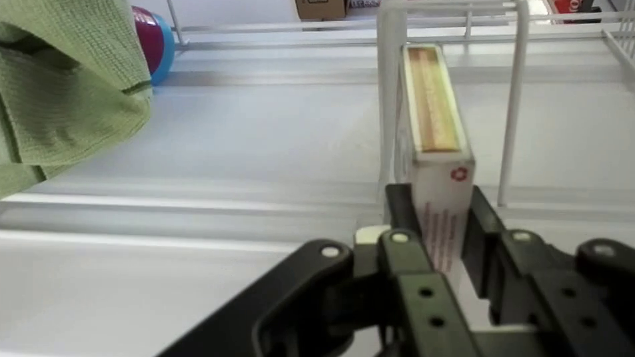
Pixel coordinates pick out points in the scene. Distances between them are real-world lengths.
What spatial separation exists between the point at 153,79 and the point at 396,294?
42.4cm

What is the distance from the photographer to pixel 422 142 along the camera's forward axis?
0.494ft

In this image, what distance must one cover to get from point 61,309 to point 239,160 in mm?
150

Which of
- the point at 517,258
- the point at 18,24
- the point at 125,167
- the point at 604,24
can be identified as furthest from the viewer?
the point at 604,24

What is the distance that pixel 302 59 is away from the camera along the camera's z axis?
48.1 cm

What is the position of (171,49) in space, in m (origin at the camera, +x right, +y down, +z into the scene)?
(-0.142, -0.126, 0.482)

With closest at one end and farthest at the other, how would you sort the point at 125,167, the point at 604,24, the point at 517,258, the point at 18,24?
1. the point at 517,258
2. the point at 18,24
3. the point at 125,167
4. the point at 604,24

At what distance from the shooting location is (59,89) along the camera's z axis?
28.8cm

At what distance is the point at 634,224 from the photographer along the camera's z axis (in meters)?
0.256

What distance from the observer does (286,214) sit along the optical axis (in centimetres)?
29.4

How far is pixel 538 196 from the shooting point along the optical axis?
29.1 cm

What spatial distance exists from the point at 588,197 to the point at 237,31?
403 millimetres

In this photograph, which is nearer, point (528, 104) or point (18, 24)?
point (18, 24)

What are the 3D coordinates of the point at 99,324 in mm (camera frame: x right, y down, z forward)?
(-104, 70, 244)

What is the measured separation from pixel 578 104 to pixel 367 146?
0.172 metres

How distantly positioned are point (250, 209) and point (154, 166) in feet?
0.341

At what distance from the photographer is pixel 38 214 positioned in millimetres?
322

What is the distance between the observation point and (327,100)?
1.371 feet

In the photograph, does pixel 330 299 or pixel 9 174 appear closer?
pixel 330 299

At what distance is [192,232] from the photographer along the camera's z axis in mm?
293

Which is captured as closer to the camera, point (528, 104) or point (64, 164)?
point (64, 164)

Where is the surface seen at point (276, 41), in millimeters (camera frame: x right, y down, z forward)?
(-44, -146, 519)

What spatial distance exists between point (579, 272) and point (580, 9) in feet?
2.591
